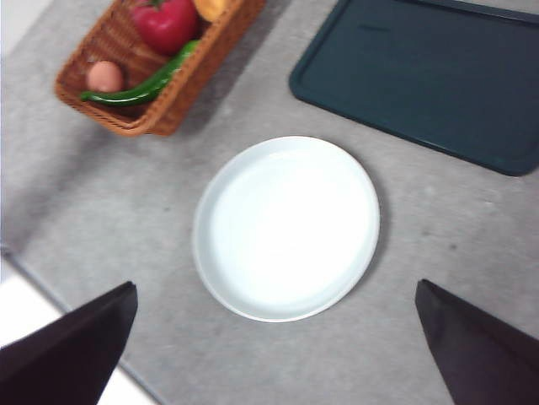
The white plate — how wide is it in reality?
about 18.8 cm
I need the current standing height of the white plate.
about 1.5 cm
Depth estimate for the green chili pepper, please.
about 44.0 cm
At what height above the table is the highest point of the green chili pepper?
about 6.6 cm
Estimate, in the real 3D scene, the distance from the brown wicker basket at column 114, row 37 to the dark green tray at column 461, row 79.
about 43.9 cm
